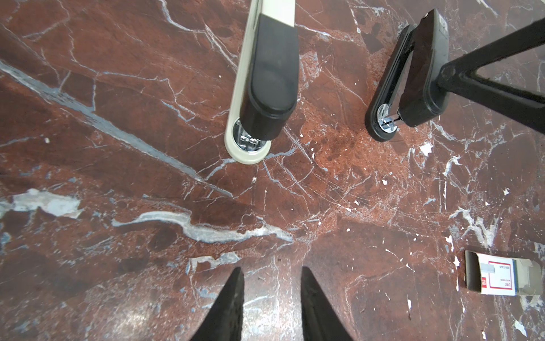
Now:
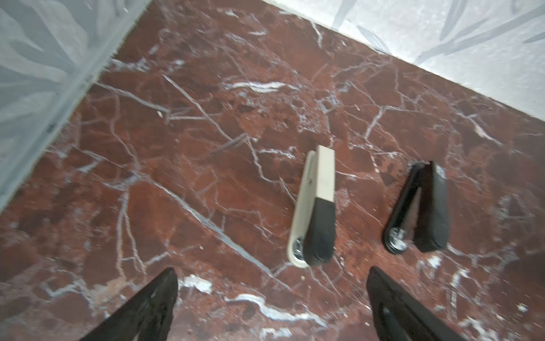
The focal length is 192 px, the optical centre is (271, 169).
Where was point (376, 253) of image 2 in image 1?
[359, 140]
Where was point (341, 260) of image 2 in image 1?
[312, 152]
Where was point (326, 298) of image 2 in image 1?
[290, 204]
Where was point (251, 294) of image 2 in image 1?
[166, 211]
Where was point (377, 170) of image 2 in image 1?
[359, 31]
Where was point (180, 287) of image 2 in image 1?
[5, 214]
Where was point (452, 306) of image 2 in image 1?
[443, 197]
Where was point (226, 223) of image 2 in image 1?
[101, 98]
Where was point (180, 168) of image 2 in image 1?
out of view
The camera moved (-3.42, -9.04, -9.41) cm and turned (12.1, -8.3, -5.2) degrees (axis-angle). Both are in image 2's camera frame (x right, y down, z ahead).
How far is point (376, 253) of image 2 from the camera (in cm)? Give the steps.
Same point in image 1: (359, 140)
Lens distortion: small, but non-square pixels can throw off triangulation
Depth ≈ 27.6 cm
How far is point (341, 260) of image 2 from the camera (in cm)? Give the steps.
Same point in image 1: (312, 152)
Lens distortion: small, but non-square pixels can throw off triangulation
Depth ≈ 26.3 cm
